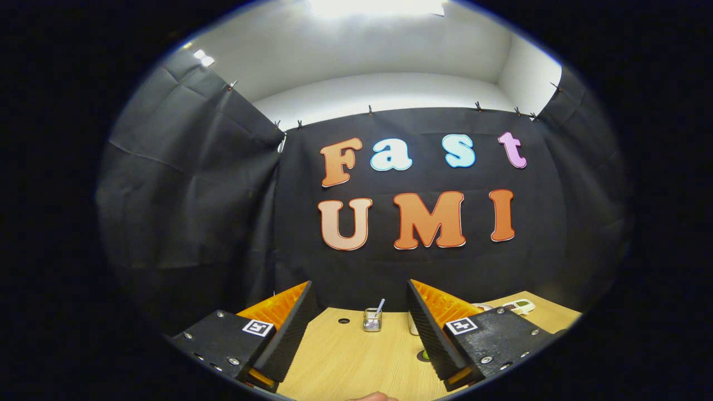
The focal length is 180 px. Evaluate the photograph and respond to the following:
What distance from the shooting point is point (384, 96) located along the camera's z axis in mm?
1373

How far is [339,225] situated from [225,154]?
2.404 ft

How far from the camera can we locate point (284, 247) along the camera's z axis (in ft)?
3.169

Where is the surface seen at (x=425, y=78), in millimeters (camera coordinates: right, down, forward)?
(650, -1513, 1309)

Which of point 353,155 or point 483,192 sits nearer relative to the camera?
point 483,192

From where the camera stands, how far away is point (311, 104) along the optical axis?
155.7 cm

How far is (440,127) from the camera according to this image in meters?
0.953

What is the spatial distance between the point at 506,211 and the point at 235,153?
147.5 centimetres

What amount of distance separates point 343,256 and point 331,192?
394 mm

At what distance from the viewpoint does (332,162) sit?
1042 mm

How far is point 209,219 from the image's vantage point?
1.881ft

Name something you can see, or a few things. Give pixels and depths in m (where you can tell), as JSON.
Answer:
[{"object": "light wood-grain bench", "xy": [356, 362]}, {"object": "small clear glass cup", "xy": [372, 319]}, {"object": "bright ceiling light", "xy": [379, 7]}, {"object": "small square black-and-white marker", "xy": [258, 327], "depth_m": 0.063}, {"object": "booth", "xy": [223, 211], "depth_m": 0.654}]

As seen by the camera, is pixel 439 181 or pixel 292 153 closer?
pixel 439 181

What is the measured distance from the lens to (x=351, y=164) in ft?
3.318

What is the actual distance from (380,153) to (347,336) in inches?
40.86

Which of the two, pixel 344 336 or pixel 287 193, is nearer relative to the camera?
pixel 344 336

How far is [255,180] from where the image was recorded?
903 mm

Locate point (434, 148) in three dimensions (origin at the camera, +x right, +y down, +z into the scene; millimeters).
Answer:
(409, -379, 921)
